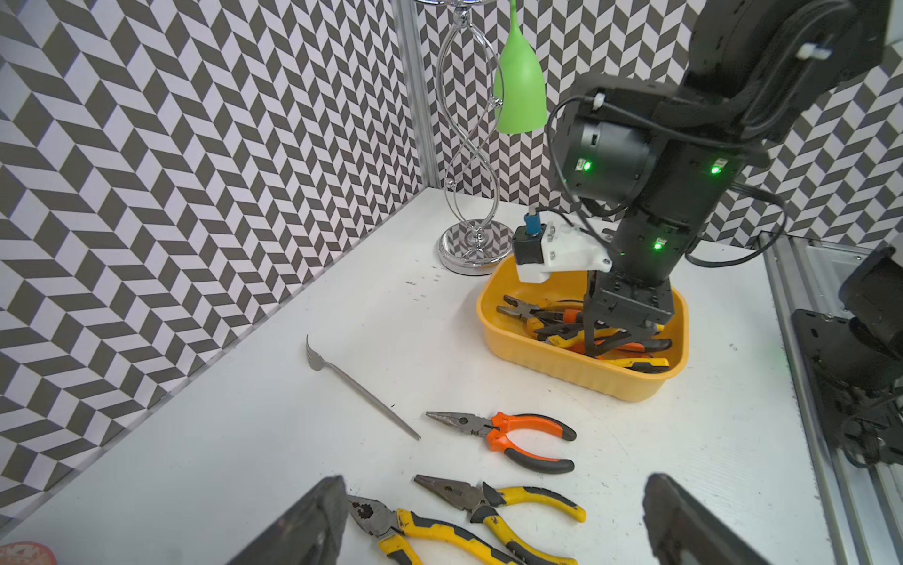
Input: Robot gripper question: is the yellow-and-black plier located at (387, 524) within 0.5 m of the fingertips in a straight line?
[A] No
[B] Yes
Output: [B] Yes
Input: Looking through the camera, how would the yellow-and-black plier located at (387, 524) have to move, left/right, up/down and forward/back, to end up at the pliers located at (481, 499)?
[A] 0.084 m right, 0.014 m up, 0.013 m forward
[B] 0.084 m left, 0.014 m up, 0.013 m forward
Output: [A] 0.084 m right, 0.014 m up, 0.013 m forward
